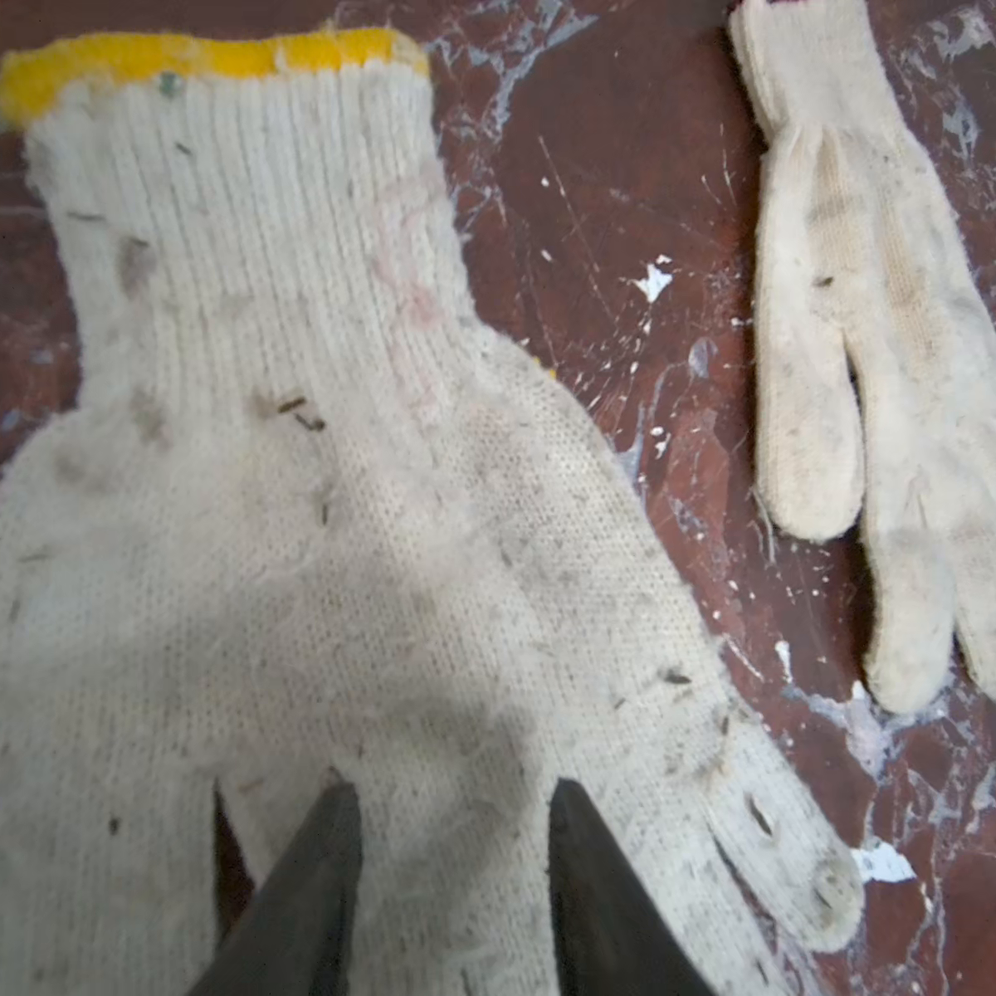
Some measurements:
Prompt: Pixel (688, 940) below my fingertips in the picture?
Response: yes

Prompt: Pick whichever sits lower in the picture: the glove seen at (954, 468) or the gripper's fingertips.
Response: the gripper's fingertips

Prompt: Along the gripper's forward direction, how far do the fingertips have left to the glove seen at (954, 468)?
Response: 101 millimeters

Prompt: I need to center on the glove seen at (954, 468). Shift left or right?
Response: right

